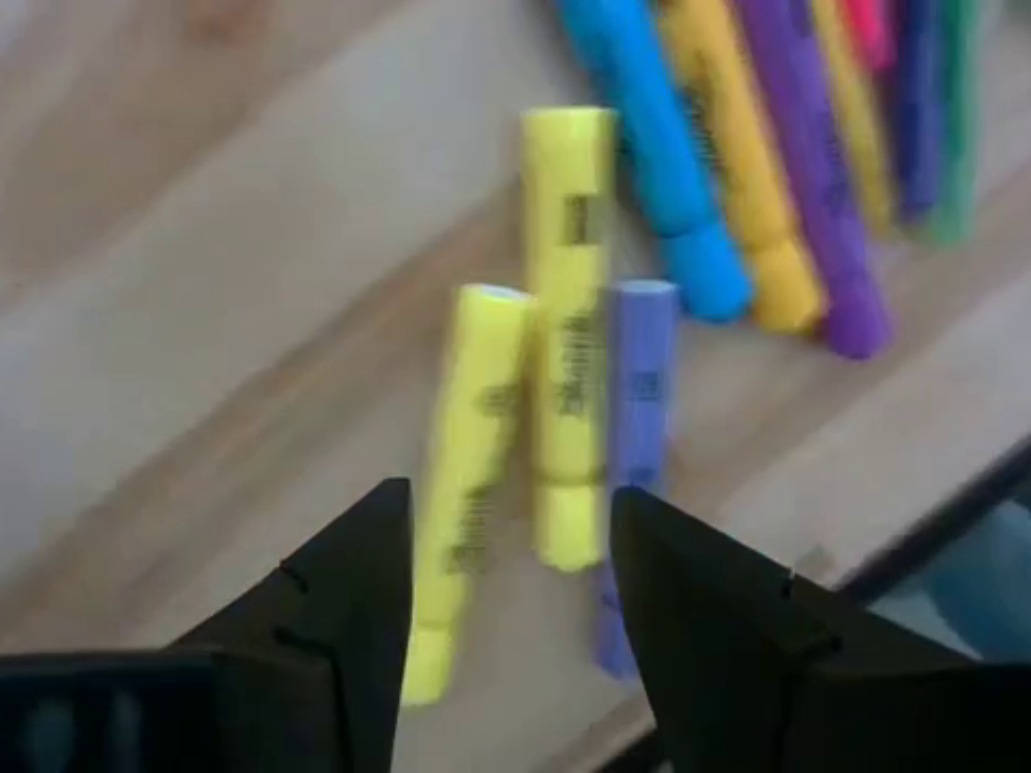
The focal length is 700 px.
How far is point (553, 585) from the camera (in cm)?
21.3
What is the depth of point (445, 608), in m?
0.186
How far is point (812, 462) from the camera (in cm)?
22.1
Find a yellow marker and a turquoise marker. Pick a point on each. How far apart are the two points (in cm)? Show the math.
Yellow marker: at (486, 346), depth ≈ 16.2 cm
Turquoise marker: at (654, 106), depth ≈ 15.4 cm
Gap in the image plane ≈ 6.5 cm
Depth gap = 16.2 − 15.4 = 0.8 cm
Total distance = √(gap in the image plane² + depth gap²) = √(6.5² + 0.8²) = 6.5 cm
